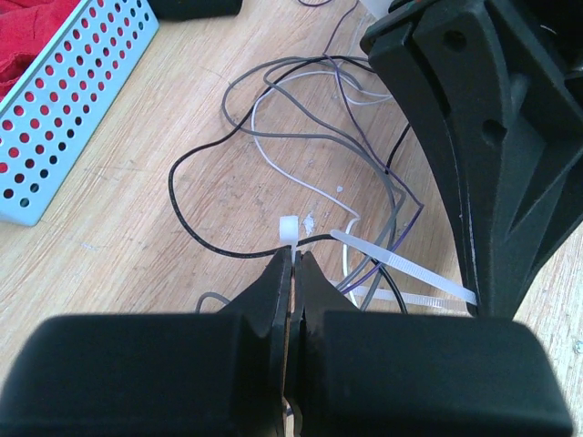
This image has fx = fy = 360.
If I'm looking through this camera, how far away is the spot at x=564, y=250? A rough figure will do. Answer: 0.21 m.
Is the spot at x=185, y=264 set back farther from the camera than the spot at x=411, y=418? Yes or no? Answer: Yes.
Estimate the camera's range to the spot at x=387, y=413. A rough figure will do. Answer: 0.03 m.
Does the spot at x=476, y=265 appear deeper in the image than the spot at x=53, y=154? Yes or no? Answer: No.
